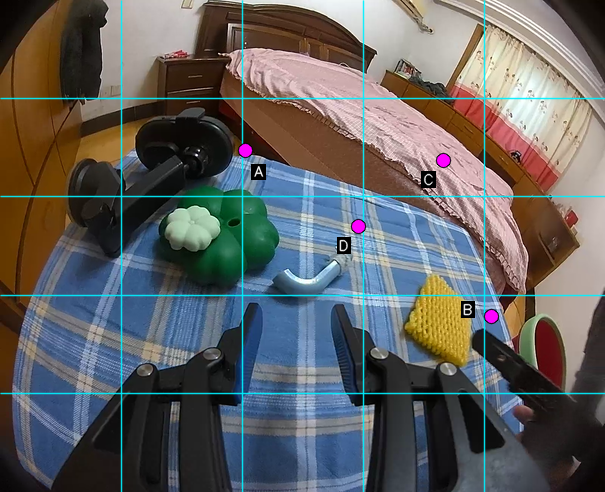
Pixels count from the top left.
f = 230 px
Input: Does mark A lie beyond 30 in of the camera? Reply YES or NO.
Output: YES
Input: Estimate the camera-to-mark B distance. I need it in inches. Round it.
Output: It's 9 in away.
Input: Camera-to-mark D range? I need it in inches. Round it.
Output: Close to 10 in.
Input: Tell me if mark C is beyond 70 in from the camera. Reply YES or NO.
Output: NO
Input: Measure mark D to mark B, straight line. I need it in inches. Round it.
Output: ~9 in
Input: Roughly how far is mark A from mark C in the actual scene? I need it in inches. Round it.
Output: Just about 43 in.
